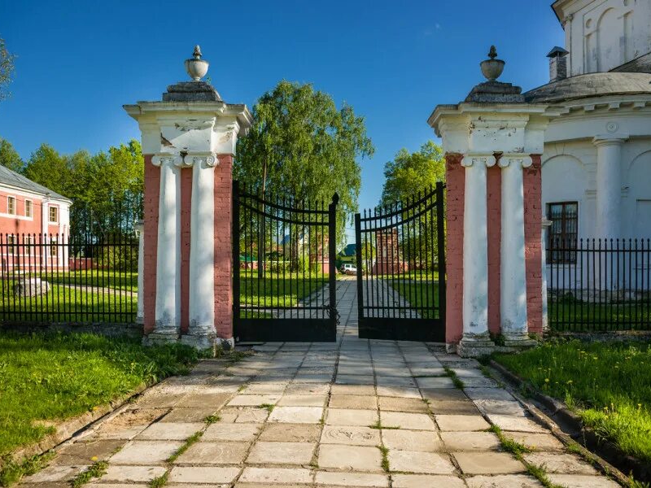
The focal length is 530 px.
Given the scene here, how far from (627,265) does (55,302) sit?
52.6ft

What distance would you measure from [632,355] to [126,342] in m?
7.00

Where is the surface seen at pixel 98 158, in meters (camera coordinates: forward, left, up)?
(52.59, 22.52, 8.51)

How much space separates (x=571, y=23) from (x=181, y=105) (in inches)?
815

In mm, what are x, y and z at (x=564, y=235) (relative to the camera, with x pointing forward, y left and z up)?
(15701, -7194, 258)

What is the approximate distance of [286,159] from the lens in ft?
91.9

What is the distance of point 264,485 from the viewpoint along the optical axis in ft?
11.1

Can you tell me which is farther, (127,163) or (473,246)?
(127,163)

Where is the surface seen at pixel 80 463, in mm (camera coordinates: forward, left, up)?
(3796, 1752, -1567)

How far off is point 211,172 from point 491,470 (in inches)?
221

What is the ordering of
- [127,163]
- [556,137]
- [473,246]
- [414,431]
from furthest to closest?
[127,163], [556,137], [473,246], [414,431]

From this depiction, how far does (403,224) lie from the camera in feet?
27.7

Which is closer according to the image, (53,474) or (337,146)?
(53,474)

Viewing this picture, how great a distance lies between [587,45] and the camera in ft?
70.4

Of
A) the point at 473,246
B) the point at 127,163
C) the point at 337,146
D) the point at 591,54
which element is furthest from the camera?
the point at 127,163

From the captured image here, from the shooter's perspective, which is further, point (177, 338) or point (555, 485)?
point (177, 338)

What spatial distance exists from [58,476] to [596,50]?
23.6 metres

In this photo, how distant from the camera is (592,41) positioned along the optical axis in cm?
2128

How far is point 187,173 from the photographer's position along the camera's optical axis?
784 centimetres

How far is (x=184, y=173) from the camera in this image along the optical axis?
7.85 meters

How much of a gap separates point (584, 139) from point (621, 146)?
99 centimetres

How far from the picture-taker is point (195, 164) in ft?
25.2

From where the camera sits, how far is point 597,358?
661 centimetres
